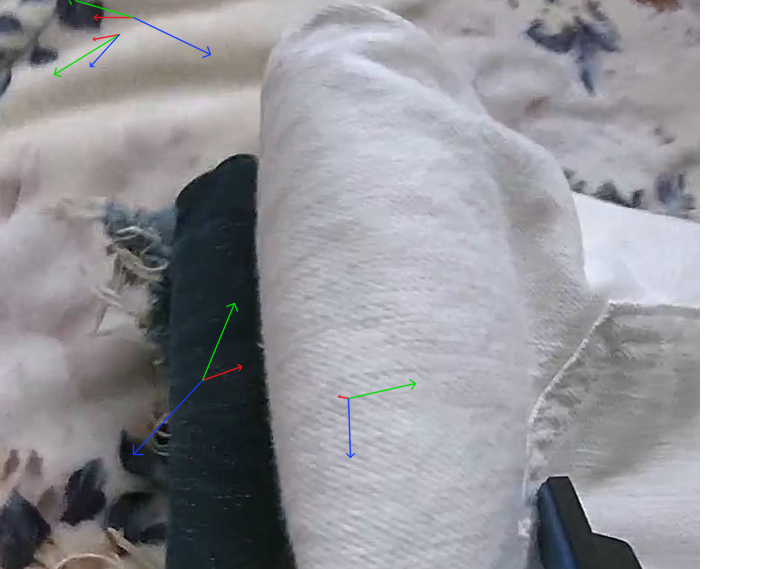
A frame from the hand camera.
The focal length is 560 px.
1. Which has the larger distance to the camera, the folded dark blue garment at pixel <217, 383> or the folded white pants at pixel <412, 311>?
the folded dark blue garment
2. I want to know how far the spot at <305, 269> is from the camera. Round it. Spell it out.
ten centimetres
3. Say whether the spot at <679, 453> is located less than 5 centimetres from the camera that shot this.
no
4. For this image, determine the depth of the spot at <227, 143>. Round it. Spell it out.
twenty-three centimetres
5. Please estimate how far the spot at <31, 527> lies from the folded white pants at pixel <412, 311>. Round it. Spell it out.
sixteen centimetres
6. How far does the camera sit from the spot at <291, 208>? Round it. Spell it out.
ten centimetres
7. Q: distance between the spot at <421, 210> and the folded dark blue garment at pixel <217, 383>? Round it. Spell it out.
six centimetres
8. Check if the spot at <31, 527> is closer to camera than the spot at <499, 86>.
yes
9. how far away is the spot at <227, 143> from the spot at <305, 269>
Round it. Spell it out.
fifteen centimetres
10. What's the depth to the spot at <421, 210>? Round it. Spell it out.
ten centimetres
